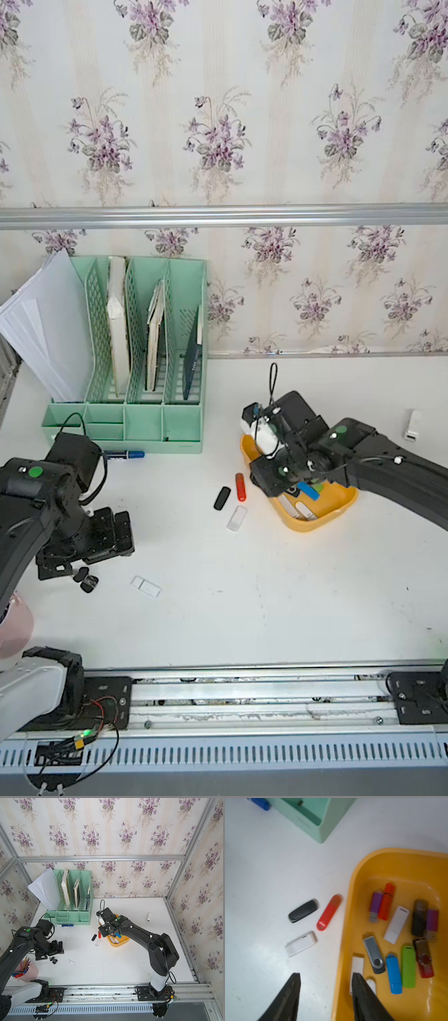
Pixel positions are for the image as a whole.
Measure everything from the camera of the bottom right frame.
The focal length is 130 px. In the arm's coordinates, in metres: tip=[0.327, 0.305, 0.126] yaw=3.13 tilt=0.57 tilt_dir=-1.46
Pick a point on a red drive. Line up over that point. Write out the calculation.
Red drive: at (329, 913)
Going straight down, the gripper lands at: (328, 949)
Gap right in the picture ≈ 0.001 m
Gap up in the picture ≈ 0.054 m
Picture right, in the arm's axes = (cos(yaw), sin(yaw)) = (cos(3.13), sin(3.13)) = (-1.000, 0.012)
Picture up, in the arm's axes = (-sin(yaw), cos(yaw)) = (-0.012, -1.000)
Move = gap right × picture right + gap up × picture up = 0.001 × (-1.000, 0.012) + 0.054 × (-0.012, -1.000) = (-0.002, -0.054) m
Goal = tip + move = (0.327, 0.305) + (-0.002, -0.054) = (0.325, 0.251) m
Length of the move = √((-0.002)² + (-0.054)²) = 0.054 m
Lined up before moving (within 0.02 m)? 0.054 ≥ 0.02, so no
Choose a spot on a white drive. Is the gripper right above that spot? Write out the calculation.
White drive: at (301, 944)
Going straight down, the gripper lands at: (328, 949)
Gap right in the picture ≈ -0.045 m
Gap up in the picture ≈ 0.006 m
Picture right, in the arm's axes = (cos(yaw), sin(yaw)) = (cos(3.13), sin(3.13)) = (-1.000, 0.012)
Picture up, in the arm's axes = (-sin(yaw), cos(yaw)) = (-0.012, -1.000)
Move = gap right × picture right + gap up × picture up = -0.045 × (-1.000, 0.012) + 0.006 × (-0.012, -1.000) = (0.045, -0.007) m
Goal = tip + move = (0.327, 0.305) + (0.045, -0.007) = (0.372, 0.298) m
Length of the move = √(0.045² + (-0.007)²) = 0.046 m
Lined up (within 0.02 m)? 0.046 ≥ 0.02, so no
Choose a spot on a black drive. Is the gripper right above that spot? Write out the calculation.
Black drive: at (302, 911)
Going straight down, the gripper lands at: (328, 949)
Gap right in the picture ≈ -0.044 m
Gap up in the picture ≈ 0.058 m
Picture right, in the arm's axes = (cos(yaw), sin(yaw)) = (cos(3.13), sin(3.13)) = (-1.000, 0.012)
Picture up, in the arm's axes = (-sin(yaw), cos(yaw)) = (-0.012, -1.000)
Move = gap right × picture right + gap up × picture up = -0.044 × (-1.000, 0.012) + 0.058 × (-0.012, -1.000) = (0.043, -0.059) m
Goal = tip + move = (0.327, 0.305) + (0.043, -0.059) = (0.370, 0.246) m
Length of the move = √(0.043² + (-0.059)²) = 0.073 m
Lined up (within 0.02 m)? 0.073 ≥ 0.02, so no
